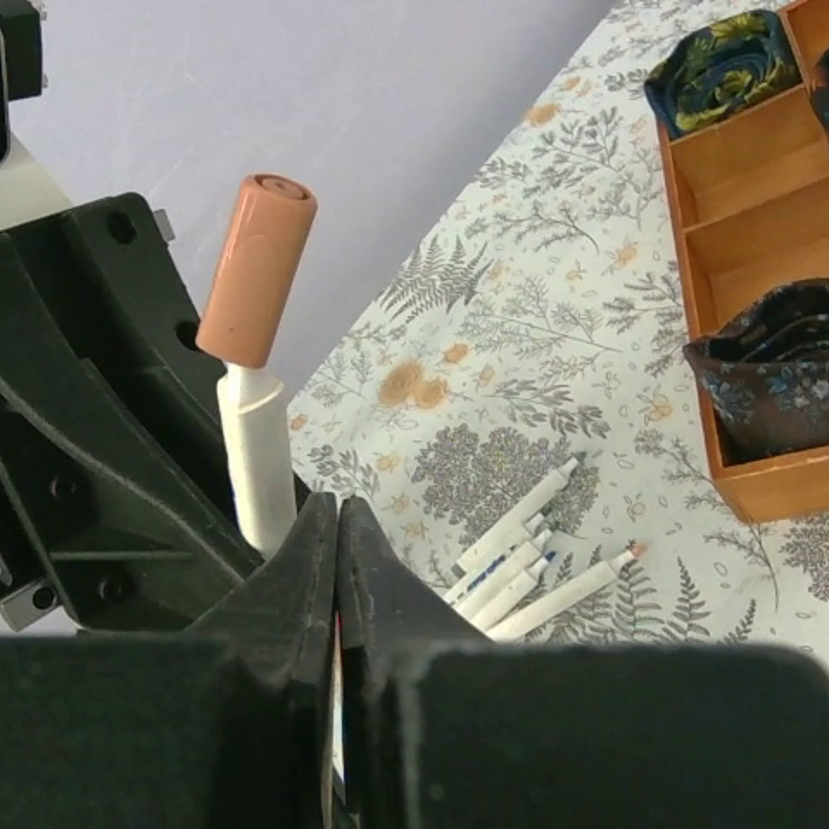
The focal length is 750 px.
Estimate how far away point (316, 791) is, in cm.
6.1
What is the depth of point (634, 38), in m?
0.668
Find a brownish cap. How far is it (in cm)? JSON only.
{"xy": [273, 216], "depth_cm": 11.3}
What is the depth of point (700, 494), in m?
0.407
